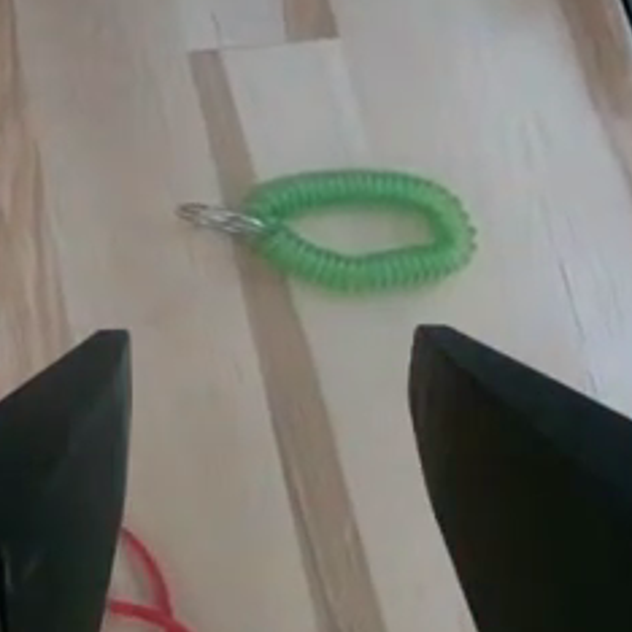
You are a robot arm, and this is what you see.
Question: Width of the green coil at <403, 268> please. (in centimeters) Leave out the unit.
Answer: 3.2

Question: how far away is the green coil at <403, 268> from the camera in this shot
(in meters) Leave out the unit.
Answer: 0.221

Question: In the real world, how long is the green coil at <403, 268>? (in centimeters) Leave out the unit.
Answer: 5.7

